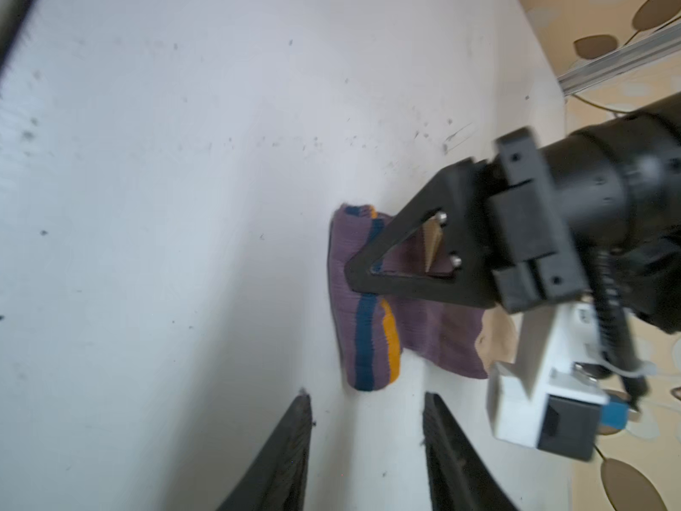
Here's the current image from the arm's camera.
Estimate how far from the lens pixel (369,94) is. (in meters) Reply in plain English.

Measured from the camera, pixel (369,94) is 0.22 meters away.

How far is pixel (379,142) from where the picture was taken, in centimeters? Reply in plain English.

Along the camera's viewing axis, pixel (379,142) is 22 centimeters out.

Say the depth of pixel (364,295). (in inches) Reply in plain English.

Looking through the camera, pixel (364,295) is about 7 inches away.

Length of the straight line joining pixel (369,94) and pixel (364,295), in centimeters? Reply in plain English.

The direct distance between pixel (369,94) and pixel (364,295) works out to 15 centimeters.

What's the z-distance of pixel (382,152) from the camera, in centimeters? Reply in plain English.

Pixel (382,152) has a depth from the camera of 22 centimeters.

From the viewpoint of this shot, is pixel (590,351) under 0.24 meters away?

Yes

